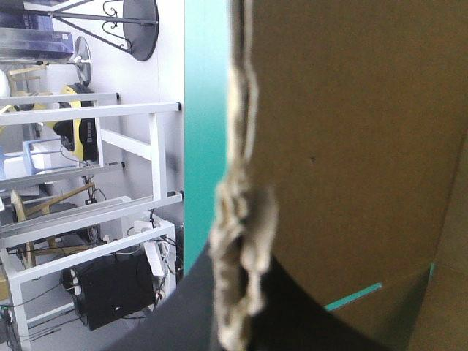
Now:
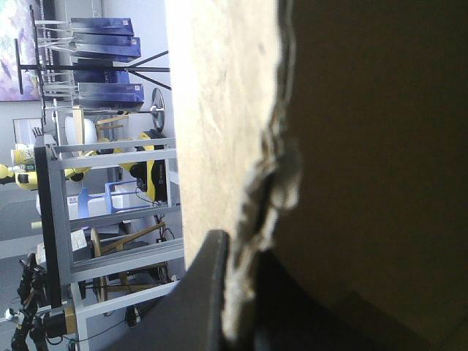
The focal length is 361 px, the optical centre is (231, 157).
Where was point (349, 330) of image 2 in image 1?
on the gripper
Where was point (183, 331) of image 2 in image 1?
on the gripper
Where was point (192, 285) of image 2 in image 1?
on the gripper
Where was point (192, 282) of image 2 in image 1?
on the gripper
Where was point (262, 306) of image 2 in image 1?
on the gripper
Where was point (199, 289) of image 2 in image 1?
on the gripper
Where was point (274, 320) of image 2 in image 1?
on the gripper
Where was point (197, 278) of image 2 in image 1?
on the gripper
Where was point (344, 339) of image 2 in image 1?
on the gripper
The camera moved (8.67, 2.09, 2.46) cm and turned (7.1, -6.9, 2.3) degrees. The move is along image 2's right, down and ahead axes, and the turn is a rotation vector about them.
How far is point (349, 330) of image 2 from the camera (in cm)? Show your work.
In image 1: it moves with the camera, so can't triangulate
Depth ≈ 6.3 cm
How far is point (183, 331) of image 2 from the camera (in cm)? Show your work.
In image 1: it moves with the camera, so can't triangulate
Depth ≈ 6.4 cm
